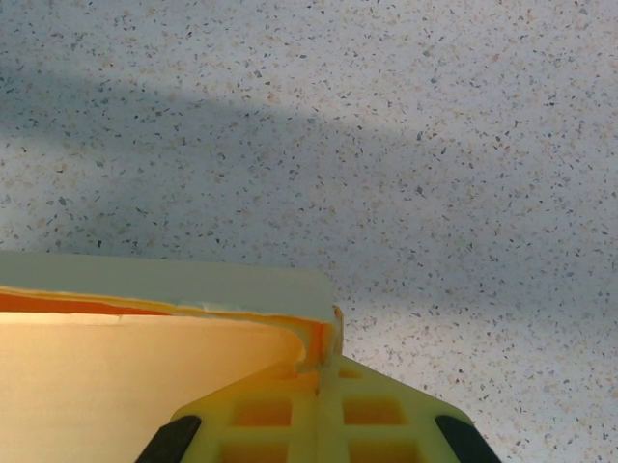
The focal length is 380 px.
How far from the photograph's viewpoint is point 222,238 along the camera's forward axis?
7.81 inches

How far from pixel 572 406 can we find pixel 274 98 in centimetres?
23.5

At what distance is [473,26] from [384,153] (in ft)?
0.335

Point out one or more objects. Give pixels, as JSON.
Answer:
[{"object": "box wall", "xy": [165, 284]}]

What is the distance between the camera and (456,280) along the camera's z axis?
8.15 inches

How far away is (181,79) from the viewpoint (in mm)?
208

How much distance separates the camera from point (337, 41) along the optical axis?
8.65 inches

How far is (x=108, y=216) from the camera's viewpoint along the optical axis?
194 millimetres

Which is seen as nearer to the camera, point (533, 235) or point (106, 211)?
point (106, 211)

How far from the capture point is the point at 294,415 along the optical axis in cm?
6.5

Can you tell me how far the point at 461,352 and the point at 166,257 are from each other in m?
0.164

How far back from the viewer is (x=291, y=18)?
0.219 meters

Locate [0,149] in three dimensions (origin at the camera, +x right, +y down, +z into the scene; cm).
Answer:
(-16.1, -4.5, 19.4)

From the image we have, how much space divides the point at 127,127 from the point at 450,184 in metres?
0.180

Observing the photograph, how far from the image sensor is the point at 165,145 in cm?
20.2

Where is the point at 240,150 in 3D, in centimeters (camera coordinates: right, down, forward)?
(-3.8, -4.6, 20.6)

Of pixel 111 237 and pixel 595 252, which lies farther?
pixel 595 252

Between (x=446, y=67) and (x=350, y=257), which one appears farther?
(x=446, y=67)
